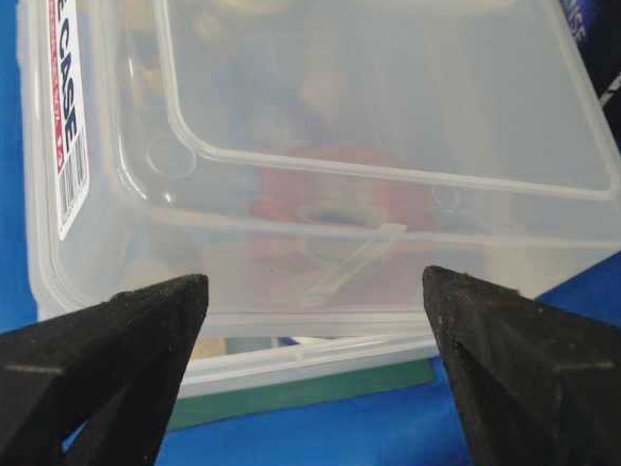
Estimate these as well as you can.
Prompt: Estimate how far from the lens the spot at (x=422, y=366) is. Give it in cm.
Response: 34.4 cm, roughly.

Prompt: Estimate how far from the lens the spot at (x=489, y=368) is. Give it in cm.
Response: 11.3 cm, roughly.

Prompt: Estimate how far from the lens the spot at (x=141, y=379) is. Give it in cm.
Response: 12.7 cm, roughly.

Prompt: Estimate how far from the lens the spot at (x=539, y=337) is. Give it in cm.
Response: 9.9 cm, roughly.

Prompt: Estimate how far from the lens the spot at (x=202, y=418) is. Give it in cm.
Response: 32.3 cm, roughly.

